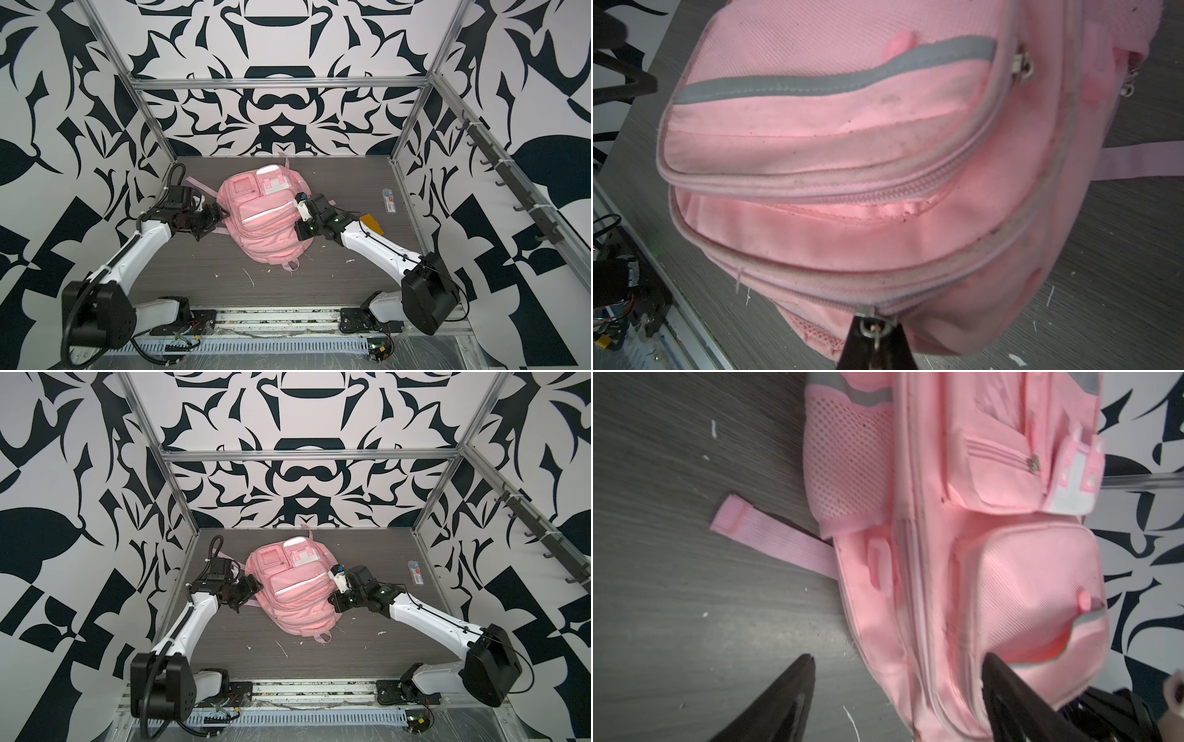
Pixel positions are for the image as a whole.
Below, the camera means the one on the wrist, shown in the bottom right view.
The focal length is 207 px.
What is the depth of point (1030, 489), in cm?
16.5
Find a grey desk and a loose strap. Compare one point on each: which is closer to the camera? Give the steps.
Grey desk: pixel (673, 596), depth ≈ 13.6 cm
Loose strap: pixel (772, 535), depth ≈ 16.2 cm
Comparison: 13.6 < 16.2
Answer: grey desk
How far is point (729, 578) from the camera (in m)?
0.15
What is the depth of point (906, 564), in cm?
11.9
